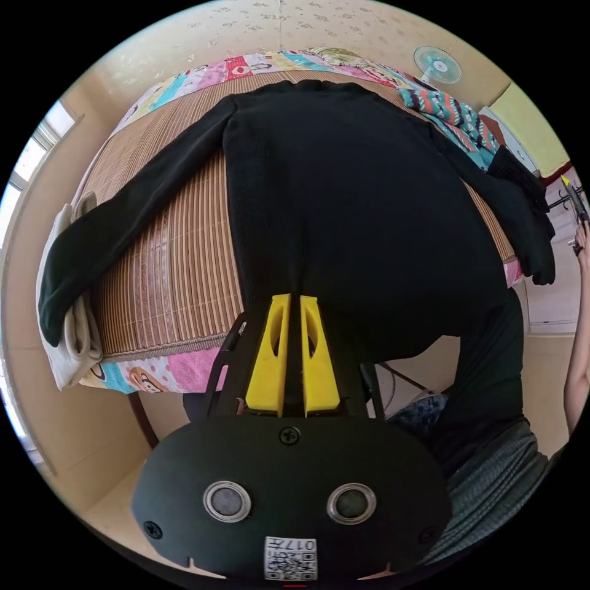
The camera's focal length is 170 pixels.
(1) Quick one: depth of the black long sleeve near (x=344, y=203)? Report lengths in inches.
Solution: approximately 9.6 in
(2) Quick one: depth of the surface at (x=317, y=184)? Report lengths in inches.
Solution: approximately 9.6 in
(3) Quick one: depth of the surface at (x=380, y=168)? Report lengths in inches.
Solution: approximately 10.0 in
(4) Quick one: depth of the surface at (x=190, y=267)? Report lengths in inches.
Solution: approximately 9.3 in
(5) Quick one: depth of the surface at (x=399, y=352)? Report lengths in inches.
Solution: approximately 10.2 in
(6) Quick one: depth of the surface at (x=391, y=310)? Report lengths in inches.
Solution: approximately 9.4 in
